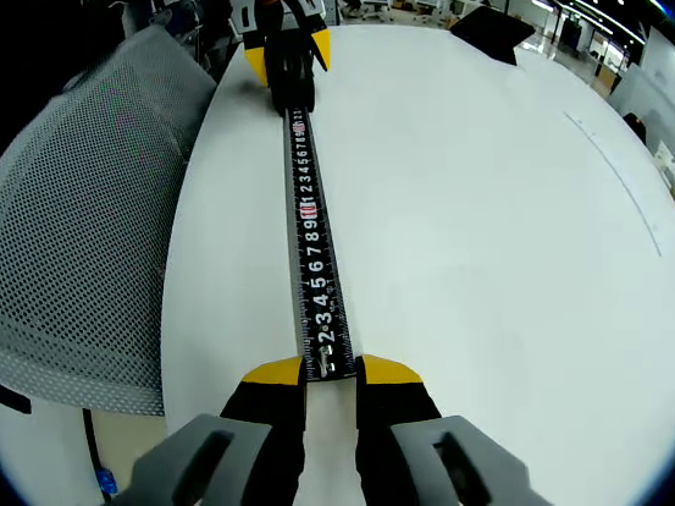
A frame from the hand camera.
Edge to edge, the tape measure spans 2.3 centimetres.
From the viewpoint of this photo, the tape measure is 11.5 centimetres away.
